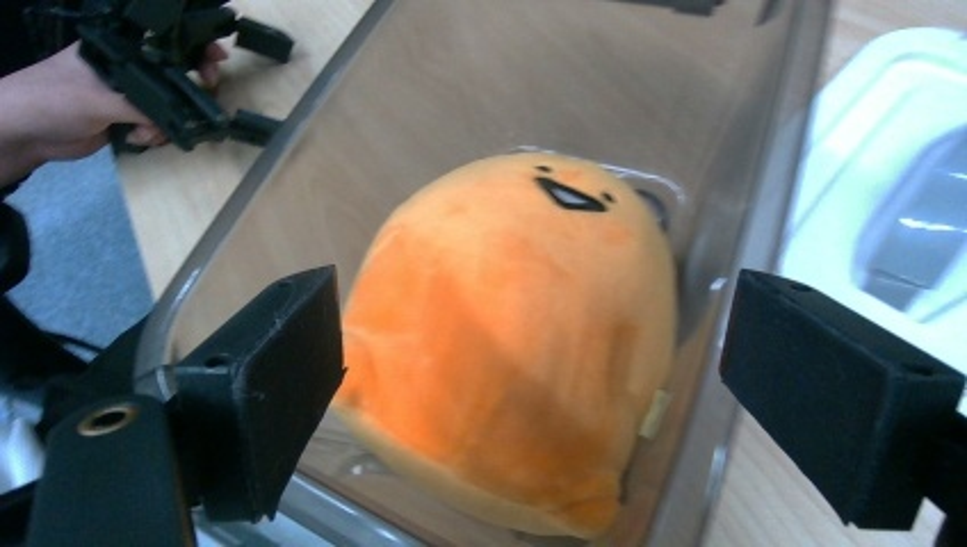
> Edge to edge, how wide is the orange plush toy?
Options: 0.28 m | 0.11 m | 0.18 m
0.11 m
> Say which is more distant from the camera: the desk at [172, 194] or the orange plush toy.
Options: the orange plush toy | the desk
the desk
